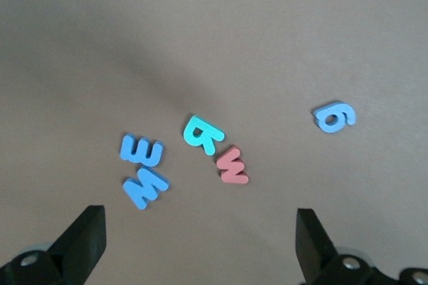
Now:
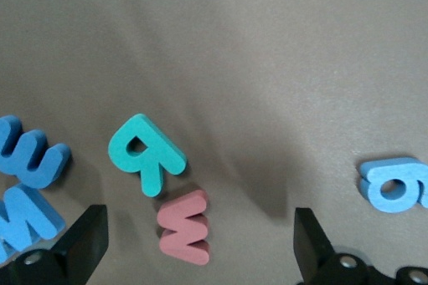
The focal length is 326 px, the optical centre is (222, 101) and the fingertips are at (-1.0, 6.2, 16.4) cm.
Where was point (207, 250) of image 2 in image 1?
[246, 175]
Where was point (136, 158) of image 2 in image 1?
[198, 138]
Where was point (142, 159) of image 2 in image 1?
[202, 137]
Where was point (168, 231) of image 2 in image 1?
[224, 170]
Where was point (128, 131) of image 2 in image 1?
[191, 125]
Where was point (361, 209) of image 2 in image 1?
[319, 134]
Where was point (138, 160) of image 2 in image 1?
[200, 139]
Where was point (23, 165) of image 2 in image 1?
[143, 156]
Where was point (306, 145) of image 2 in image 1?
[283, 109]
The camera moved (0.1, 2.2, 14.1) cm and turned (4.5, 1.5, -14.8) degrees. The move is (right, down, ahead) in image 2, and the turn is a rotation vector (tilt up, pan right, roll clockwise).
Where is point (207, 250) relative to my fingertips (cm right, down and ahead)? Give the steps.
Match in image 1: (246, 175)
Lens distortion: small
Without the rotation = (246, 175) rotated by (-4.5, -1.5, 14.8) degrees = (215, 205)
Shift in y = 205 - 250 = -45 px
Pixels from centre = 205 - 101 = 104 px
Depth = (focal length × move down - pixels from centre × move ahead) / shift = (326 × 2.2 - 104 × 14.1) / (-45) = (717.2 - 1466.4) / (-45) = -749.2 / (-45) = 16.6 cm
Right of the camera = (x - centre x) × depth / focal length = (207 - 222) × 16.6 / 326 = -0.8 cm
Down from the camera = (y - centre y) × depth / focal length = (250 - 101) × 16.6 / 326 = 7.6 cm
From the fingertips = (right, down, depth) - fingertips = (-0.8, 7.6, 16.6) - (-1.0, 6.2, 16.4) = (0.2, 1.4, 0.2) cm
Would closing now pinch that exact spot? maybe
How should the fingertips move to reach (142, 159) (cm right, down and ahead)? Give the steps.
Match in image 1: (202, 137)
Lens distortion: small
Without the rotation = (202, 137) rotated by (-4.5, -1.5, 14.8) degrees = (181, 155)
Shift in x = 181 - 142 = 39 px
Pixels from centre = 181 - 222 = -41 px
Depth = (focal length × move right - pixels from centre × move ahead) / shift = (326 × 0.1 - (-41) × 14.1) / 39 = (32.6 - (-578.1)) / 39 = 610.7 / 39 = 15.7 cm
Right of the camera = (x - centre x) × depth / focal length = (142 - 222) × 15.7 / 326 = -3.9 cm
Down from the camera = (y - centre y) × depth / focal length = (159 - 101) × 15.7 / 326 = 2.8 cm
From the fingertips = (right, down, depth) - fingertips = (-3.9, 2.8, 15.7) - (-1.0, 6.2, 16.4) = (-2.9, -3.4, -0.7) cm
Would closing now pinch that exact spot? no
